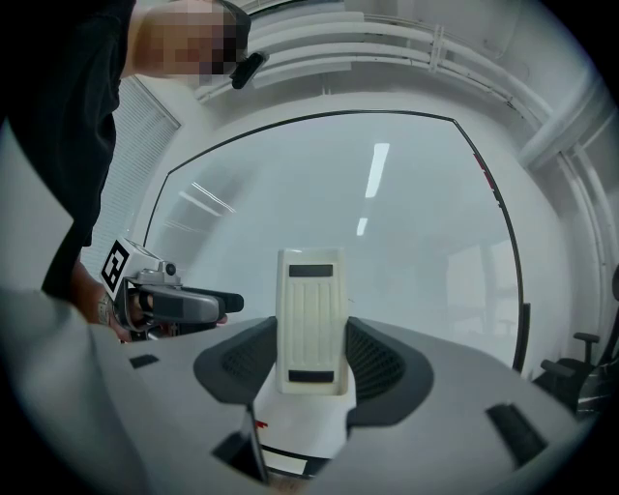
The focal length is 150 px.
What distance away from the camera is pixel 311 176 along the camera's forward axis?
31.3cm

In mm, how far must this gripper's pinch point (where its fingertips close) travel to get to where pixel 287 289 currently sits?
22

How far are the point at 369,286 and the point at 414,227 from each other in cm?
13.9

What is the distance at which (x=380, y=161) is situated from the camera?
0.29 metres

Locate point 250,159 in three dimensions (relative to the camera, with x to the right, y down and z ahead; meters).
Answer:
(-0.178, -0.256, 0.377)

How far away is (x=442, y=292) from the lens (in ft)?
0.66

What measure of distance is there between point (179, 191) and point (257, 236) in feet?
1.51

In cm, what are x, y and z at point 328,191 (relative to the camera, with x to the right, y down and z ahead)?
(3.7, -11.3, 29.4)

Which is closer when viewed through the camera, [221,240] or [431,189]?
[431,189]

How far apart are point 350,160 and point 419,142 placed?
0.20 metres

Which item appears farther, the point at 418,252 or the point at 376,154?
the point at 376,154

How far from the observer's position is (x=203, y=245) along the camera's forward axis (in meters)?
0.34

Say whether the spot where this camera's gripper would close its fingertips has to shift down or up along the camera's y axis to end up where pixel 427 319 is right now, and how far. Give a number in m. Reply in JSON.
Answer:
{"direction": "down", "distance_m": 0.074}

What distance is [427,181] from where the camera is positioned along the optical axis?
25.3cm

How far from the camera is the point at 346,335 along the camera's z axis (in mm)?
99

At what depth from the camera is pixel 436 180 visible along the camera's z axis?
24.9 centimetres

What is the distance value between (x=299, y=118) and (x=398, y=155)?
326 millimetres

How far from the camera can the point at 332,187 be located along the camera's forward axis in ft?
0.97

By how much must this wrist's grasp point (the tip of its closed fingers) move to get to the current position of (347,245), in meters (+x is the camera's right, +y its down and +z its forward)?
(0.074, -0.055, 0.154)

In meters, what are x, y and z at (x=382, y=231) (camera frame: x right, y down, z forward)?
(0.132, -0.026, 0.252)

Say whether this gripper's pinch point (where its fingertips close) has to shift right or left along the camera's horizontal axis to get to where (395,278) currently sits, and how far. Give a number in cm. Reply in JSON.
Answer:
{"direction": "right", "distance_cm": 15.2}

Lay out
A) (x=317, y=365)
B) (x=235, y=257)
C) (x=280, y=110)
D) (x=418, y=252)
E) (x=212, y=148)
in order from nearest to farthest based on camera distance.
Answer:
(x=317, y=365)
(x=418, y=252)
(x=235, y=257)
(x=212, y=148)
(x=280, y=110)

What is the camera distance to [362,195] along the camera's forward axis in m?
0.28

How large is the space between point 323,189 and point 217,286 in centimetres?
32.5

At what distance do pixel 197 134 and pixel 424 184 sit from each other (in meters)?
1.68

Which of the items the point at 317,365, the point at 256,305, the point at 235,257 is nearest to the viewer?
the point at 317,365

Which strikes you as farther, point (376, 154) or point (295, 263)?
point (376, 154)
